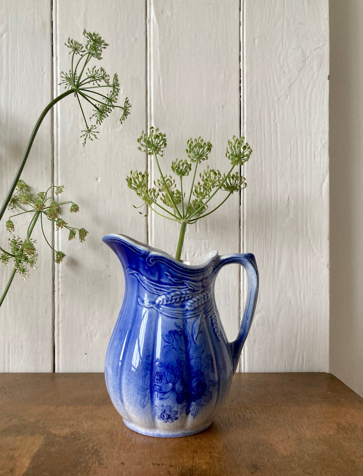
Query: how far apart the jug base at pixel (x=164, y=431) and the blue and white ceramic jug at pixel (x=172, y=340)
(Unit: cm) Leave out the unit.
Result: 8.6
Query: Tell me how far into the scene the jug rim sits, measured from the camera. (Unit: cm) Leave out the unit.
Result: 47.8
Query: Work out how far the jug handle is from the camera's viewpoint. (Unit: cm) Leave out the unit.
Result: 53.4
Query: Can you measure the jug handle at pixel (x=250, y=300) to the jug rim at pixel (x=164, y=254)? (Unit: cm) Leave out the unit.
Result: 11.3
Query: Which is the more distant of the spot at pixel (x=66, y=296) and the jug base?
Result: spot at pixel (x=66, y=296)
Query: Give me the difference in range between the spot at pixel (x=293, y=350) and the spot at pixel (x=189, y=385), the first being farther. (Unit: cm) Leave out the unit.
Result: 18.7
